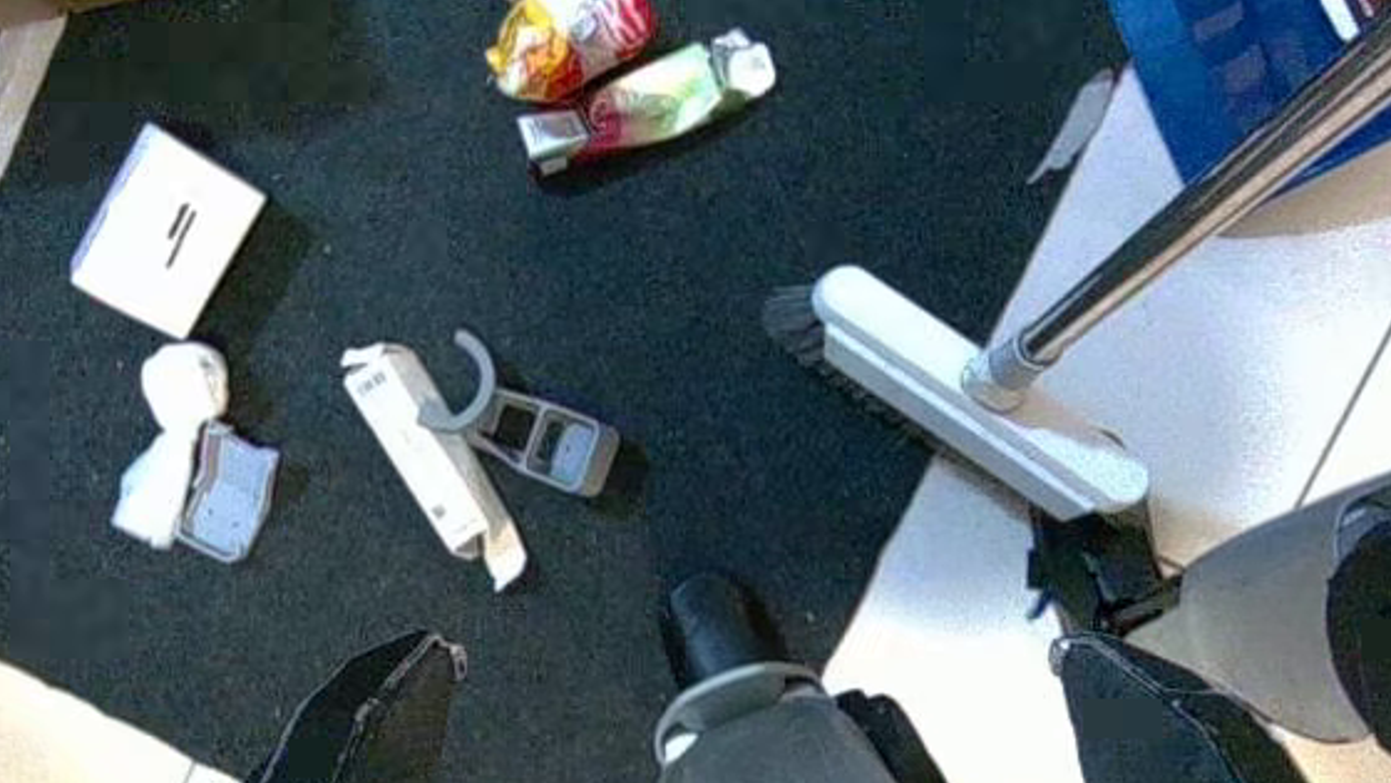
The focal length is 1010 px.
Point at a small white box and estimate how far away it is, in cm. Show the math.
Pixel: (167, 229)
Edge pixels: (121, 315), (207, 158)
Size in the image = √((207 − 121)² + (315 − 158)²) = 179 px
Physical size ≈ 10.4 cm
Distance = focal length × physical size ÷ size in the image = 1010 × 10.4 ÷ 179 = 58.7 cm
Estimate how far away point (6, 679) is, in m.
0.666
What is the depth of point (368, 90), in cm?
62.7
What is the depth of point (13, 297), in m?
0.644
